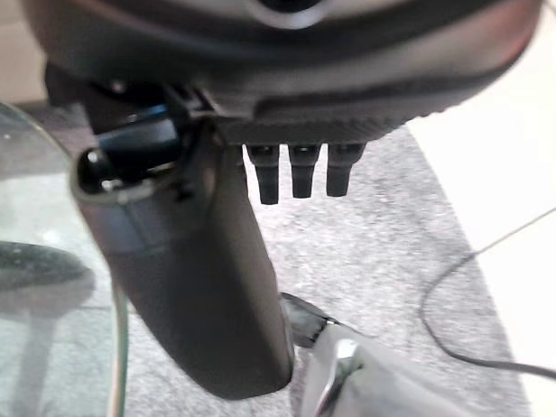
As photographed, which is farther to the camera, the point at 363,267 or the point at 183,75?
the point at 363,267

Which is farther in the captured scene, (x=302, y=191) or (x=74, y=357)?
(x=74, y=357)

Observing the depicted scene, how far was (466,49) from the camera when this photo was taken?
0.04 meters

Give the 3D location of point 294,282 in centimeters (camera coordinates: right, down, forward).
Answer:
(2.9, 12.8, 46.6)

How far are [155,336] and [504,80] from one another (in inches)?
35.57

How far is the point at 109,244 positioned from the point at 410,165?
605mm

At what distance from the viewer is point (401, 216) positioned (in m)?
0.52

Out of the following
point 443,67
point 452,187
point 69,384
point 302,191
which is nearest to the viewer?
point 443,67

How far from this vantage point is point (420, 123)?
612 millimetres

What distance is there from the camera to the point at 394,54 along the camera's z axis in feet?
0.14

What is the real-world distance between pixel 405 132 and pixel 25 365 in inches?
32.28

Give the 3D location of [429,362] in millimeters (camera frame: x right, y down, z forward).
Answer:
(237, 242, 417)

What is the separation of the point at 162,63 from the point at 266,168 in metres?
0.09

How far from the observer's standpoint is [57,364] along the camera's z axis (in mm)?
418

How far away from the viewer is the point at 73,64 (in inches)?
1.80

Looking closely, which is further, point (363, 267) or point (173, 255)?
point (363, 267)

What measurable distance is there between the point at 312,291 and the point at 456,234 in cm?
29.1

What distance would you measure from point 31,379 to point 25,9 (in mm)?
590

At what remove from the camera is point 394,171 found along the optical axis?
560 mm

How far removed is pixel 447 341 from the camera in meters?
0.43

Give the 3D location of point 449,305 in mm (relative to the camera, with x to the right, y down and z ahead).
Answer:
(290, 164, 453)

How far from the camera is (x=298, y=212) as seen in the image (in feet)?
1.70

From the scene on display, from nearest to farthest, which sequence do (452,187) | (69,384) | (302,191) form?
1. (302,191)
2. (69,384)
3. (452,187)
